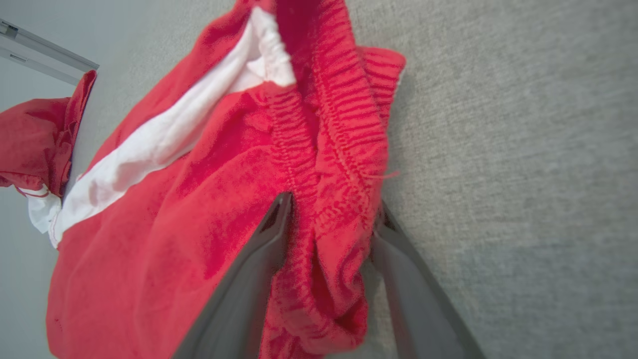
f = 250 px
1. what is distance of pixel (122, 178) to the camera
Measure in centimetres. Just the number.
15.8
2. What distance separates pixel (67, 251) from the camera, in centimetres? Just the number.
20.0
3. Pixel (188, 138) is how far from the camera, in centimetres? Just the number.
12.9
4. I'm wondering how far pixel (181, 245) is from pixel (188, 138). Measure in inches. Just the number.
2.1
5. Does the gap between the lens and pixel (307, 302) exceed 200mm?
nope
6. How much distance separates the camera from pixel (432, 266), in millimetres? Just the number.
82
